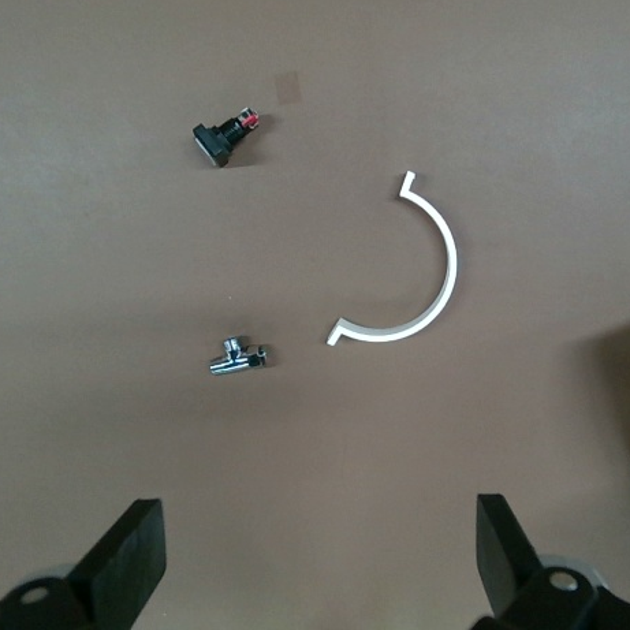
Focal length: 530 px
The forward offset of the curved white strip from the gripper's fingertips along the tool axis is 393mm.
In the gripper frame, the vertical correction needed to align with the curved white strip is 6mm up.
